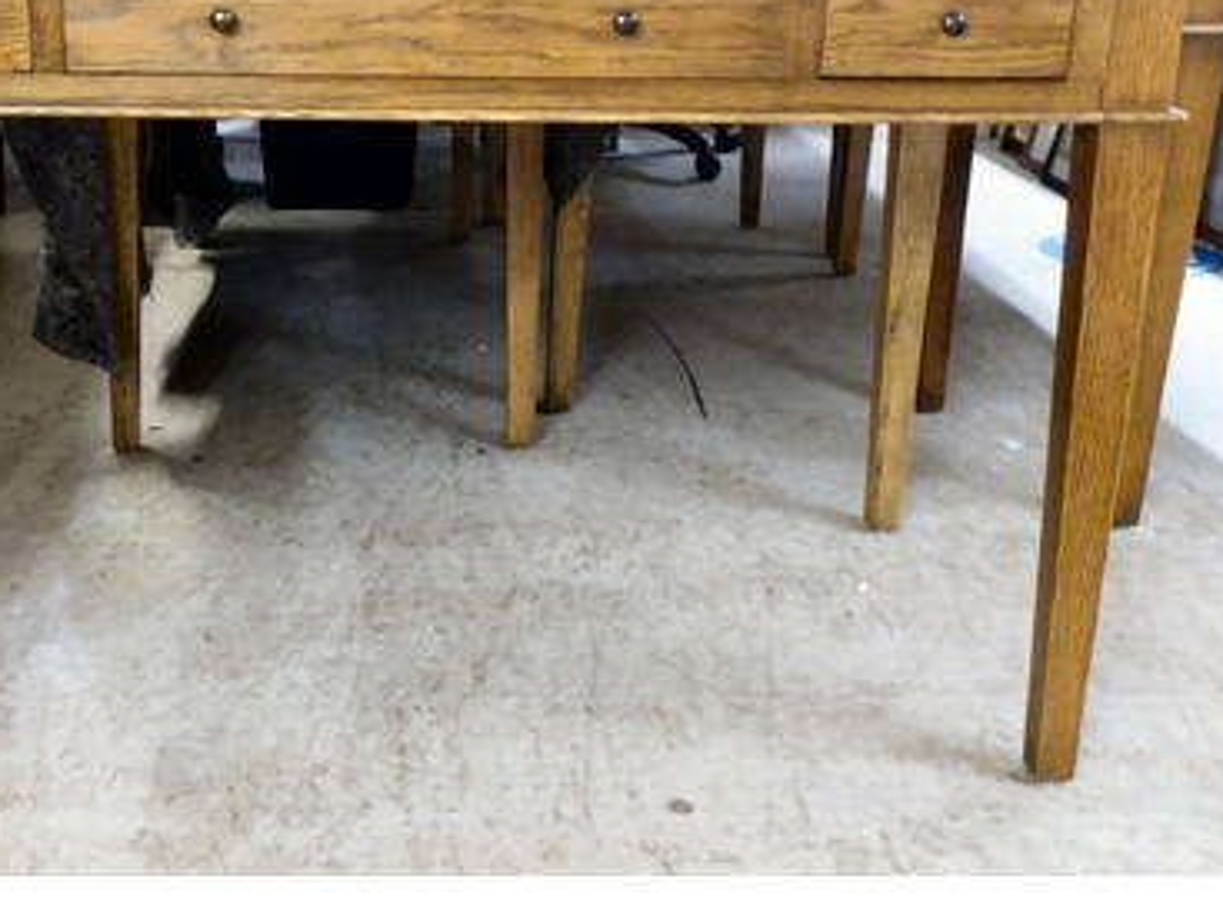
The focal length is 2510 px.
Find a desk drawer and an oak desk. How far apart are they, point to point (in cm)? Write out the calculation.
Desk drawer: at (431, 18), depth: about 219.9 cm
Oak desk: at (451, 51), depth: about 220.8 cm
Offset in the image plane: about 3.3 cm
Depth offset = 220.8 - 219.9 = 0.9 cm
Total distance = sqrt(offset in the image plane^2 + depth offset^2) = sqrt(3.3^2 + 0.9^2) = 3.4 cm
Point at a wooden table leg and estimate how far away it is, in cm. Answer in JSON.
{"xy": [1091, 418], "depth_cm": 232.7}
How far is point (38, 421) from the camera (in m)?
3.301
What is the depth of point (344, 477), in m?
3.107
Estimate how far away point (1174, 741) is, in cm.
247.6
